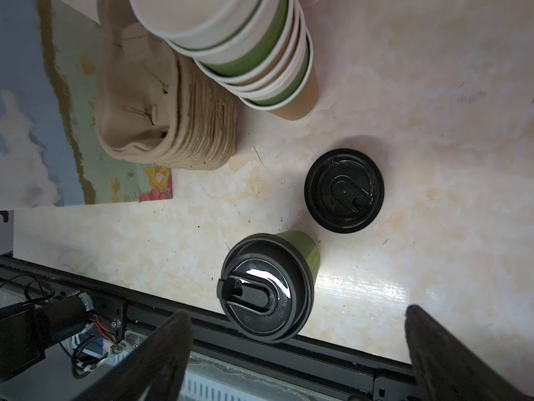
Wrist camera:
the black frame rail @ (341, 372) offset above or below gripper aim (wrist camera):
9.4 inches down
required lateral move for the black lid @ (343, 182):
Right
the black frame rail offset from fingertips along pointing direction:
4.0 inches
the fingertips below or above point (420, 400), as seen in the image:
Above
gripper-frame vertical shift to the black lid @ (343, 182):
0.9 inches down
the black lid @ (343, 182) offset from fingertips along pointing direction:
7.4 inches
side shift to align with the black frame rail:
2.1 inches to the right
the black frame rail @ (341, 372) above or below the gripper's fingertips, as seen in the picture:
Below
